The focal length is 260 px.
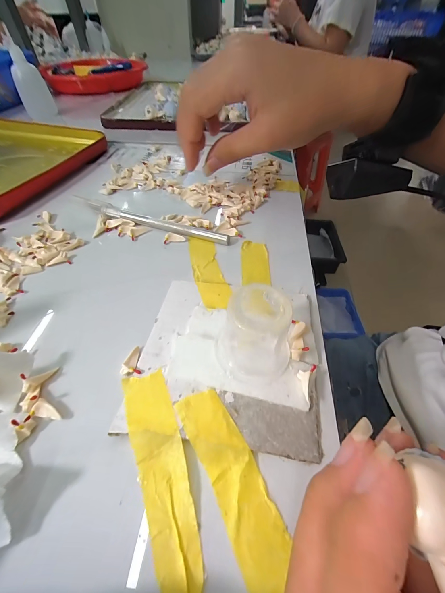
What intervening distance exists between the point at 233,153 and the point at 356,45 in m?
1.217

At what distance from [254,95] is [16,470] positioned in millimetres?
229

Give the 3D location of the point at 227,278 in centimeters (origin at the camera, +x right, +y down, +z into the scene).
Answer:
(0.3, -1.2, 17.6)

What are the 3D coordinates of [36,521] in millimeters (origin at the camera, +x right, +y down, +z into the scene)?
(-69, 83, 95)

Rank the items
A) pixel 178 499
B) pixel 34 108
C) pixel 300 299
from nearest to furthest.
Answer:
pixel 178 499 → pixel 300 299 → pixel 34 108

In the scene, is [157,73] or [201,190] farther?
[157,73]

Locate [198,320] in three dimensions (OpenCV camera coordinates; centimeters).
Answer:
(-1.4, 1.4, 14.8)

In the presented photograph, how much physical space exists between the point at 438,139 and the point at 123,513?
310 millimetres

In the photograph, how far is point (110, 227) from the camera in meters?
0.213

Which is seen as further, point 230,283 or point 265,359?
point 230,283

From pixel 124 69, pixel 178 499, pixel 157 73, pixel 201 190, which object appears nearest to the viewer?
pixel 178 499

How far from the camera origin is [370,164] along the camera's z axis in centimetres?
21.2

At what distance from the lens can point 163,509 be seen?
9.7 centimetres

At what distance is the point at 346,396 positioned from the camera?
0.947 ft

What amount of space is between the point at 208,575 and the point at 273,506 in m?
0.030

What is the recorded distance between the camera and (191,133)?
18.4cm

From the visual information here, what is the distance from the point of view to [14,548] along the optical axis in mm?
90

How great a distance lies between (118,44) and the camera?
2.777 ft

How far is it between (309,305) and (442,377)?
0.190 m

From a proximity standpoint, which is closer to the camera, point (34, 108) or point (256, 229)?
point (256, 229)

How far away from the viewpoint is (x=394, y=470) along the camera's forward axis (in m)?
0.059

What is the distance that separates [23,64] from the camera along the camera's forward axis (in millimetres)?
370

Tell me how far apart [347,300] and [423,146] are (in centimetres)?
97.0
